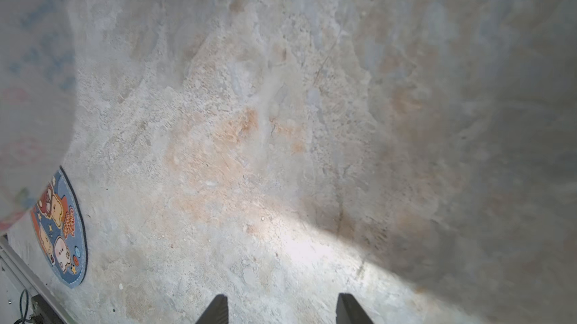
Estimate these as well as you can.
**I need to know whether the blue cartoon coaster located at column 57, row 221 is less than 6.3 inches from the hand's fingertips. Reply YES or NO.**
NO

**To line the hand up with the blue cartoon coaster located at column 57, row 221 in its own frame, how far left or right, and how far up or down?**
left by 12.1 inches and down by 4.2 inches

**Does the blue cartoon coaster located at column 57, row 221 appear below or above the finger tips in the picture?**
above

